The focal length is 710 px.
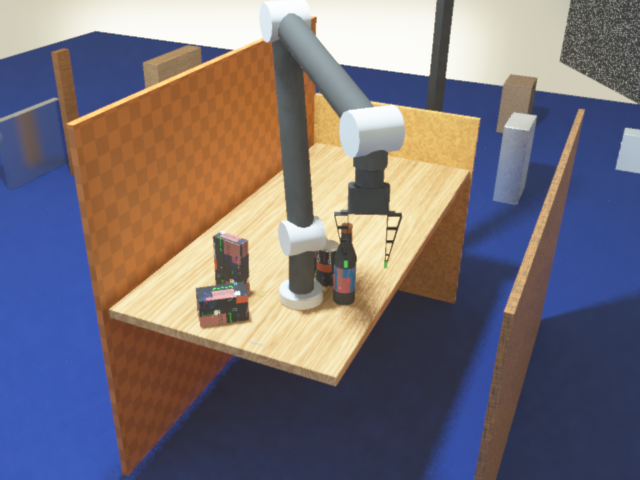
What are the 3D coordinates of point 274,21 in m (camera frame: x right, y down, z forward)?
(-0.105, -0.505, 1.635)

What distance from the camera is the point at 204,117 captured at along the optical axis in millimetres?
2147

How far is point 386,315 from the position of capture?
9.712 feet

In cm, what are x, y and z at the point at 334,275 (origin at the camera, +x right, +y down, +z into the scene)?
(3.9, 9.5, 189.3)

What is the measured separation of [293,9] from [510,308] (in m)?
0.844

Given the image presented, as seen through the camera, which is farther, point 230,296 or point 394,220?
point 394,220

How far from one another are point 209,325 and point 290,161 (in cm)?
47.1

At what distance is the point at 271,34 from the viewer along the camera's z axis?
164.8 cm

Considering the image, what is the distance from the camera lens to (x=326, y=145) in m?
2.950

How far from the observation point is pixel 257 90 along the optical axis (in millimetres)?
2426

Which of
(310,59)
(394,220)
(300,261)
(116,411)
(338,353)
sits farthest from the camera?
(394,220)

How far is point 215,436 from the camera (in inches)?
91.83

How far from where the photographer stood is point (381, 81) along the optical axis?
5960mm

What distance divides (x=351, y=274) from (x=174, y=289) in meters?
0.500

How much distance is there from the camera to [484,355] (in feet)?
8.983

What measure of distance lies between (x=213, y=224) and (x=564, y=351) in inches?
57.62

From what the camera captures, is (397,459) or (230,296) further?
(397,459)
